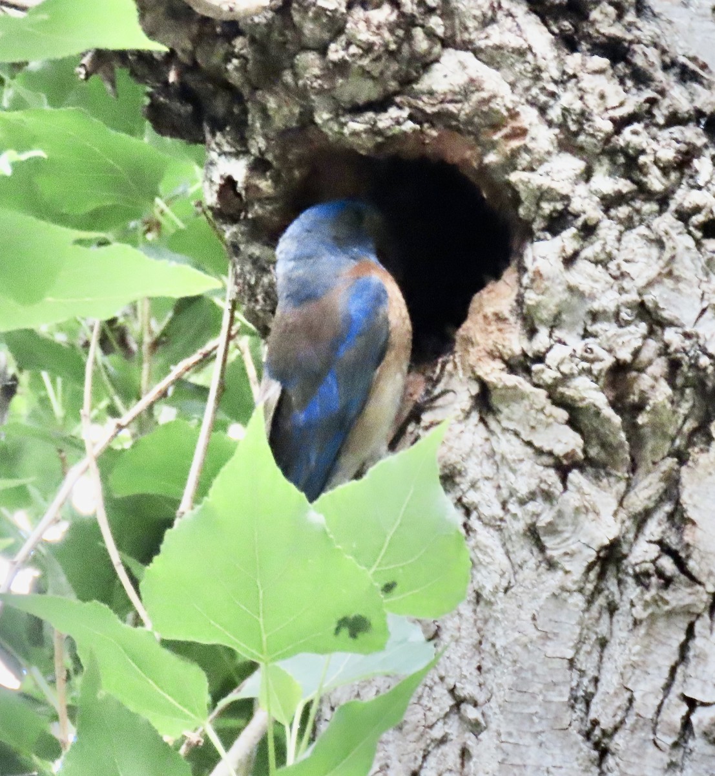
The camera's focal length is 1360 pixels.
- object width the bird perched at hole located at (332, 348): 4.9 cm
- which nearer the dark nest hole located at (422, 233) vs the bird perched at hole located at (332, 348): The bird perched at hole
- the bird perched at hole located at (332, 348) distance from the dark nest hole located at (422, 233): 11.1 cm
